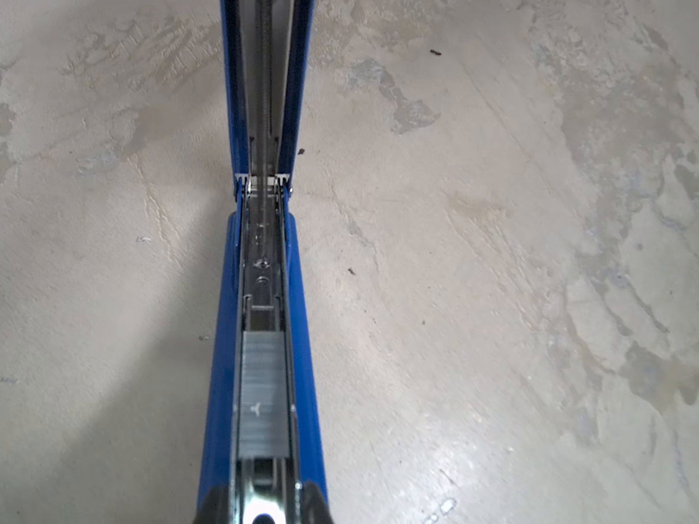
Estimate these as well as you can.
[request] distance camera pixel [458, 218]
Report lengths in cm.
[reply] 22.7 centimetres.
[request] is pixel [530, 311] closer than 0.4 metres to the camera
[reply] Yep.
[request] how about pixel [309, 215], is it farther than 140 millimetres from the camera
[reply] Yep.
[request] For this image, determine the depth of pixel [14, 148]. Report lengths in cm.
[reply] 16.5 centimetres.
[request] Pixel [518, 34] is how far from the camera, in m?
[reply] 0.302 metres.
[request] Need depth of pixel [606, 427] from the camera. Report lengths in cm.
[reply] 20.6 centimetres.
